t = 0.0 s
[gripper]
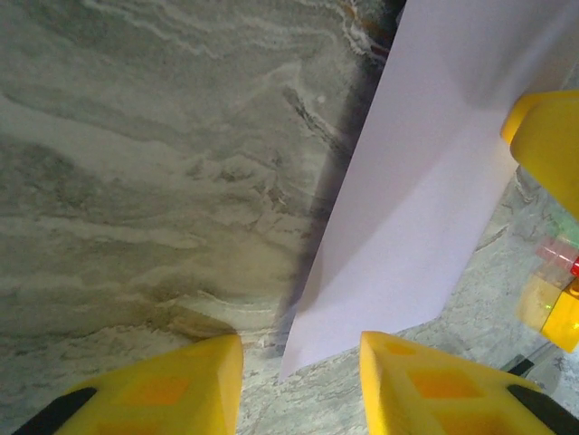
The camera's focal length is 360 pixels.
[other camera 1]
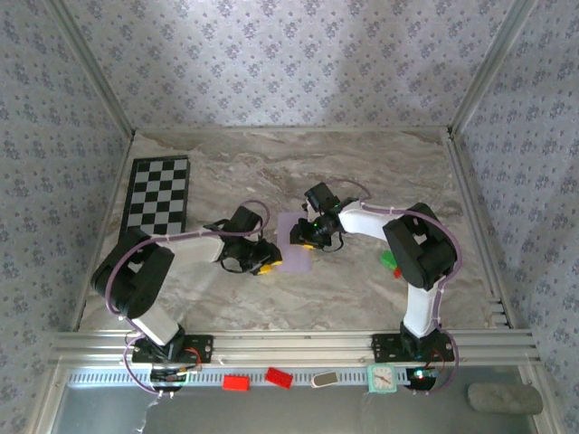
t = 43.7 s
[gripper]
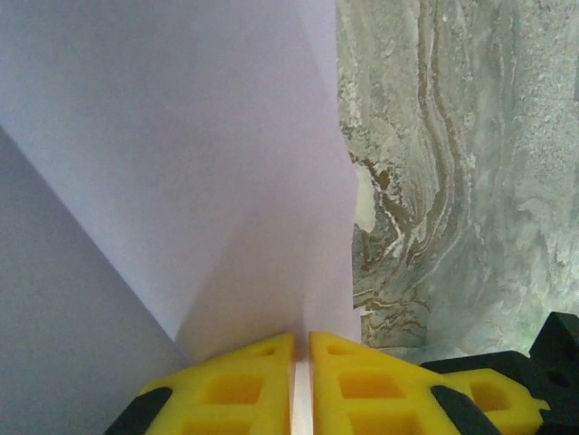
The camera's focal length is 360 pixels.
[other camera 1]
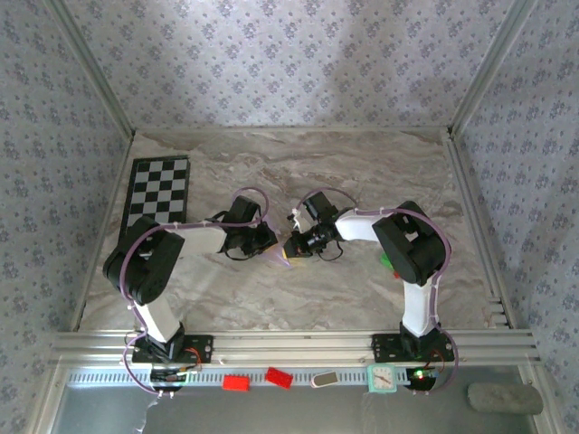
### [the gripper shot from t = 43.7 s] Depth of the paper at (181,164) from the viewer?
62 millimeters

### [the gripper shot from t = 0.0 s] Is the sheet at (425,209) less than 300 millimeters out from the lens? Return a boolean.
true

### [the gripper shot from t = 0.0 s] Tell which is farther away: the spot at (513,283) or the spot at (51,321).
the spot at (513,283)

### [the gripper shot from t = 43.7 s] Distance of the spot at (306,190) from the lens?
79 millimeters

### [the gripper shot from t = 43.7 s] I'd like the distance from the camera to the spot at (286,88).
69 millimeters

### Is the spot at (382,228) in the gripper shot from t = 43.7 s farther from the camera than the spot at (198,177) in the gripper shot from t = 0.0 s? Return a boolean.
true

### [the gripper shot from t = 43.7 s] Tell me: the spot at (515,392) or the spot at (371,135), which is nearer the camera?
the spot at (371,135)

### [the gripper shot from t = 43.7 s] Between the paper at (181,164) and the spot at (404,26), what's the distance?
63 millimeters

